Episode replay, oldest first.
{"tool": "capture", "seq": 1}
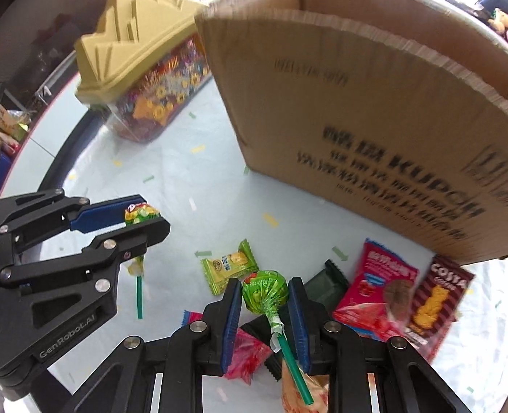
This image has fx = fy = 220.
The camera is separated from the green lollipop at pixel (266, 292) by four inches.
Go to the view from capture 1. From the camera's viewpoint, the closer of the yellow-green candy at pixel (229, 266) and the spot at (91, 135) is the yellow-green candy at pixel (229, 266).
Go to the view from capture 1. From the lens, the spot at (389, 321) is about four inches away.
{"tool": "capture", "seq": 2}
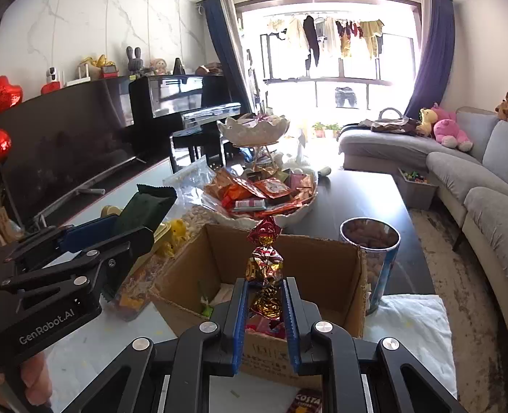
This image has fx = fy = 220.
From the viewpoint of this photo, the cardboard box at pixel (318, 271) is eleven inches away.
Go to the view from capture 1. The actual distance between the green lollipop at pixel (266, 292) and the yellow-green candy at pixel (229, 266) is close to three inches.
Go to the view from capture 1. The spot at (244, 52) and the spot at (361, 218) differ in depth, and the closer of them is the spot at (244, 52).
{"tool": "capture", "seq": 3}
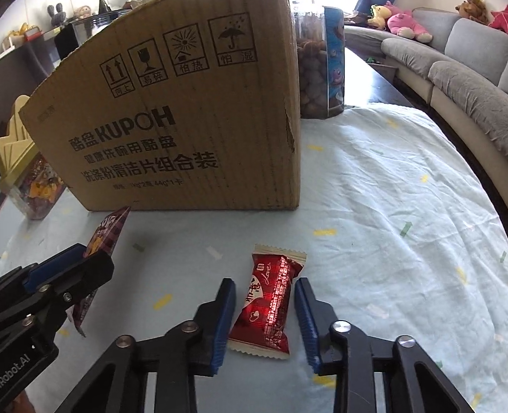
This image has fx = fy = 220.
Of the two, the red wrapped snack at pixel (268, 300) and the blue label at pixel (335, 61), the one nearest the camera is the red wrapped snack.
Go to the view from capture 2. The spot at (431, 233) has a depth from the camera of forty-one inches.
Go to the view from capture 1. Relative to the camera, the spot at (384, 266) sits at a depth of five inches.
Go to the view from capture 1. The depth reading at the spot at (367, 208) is six inches.
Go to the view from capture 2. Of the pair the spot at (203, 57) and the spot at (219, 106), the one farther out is the spot at (203, 57).
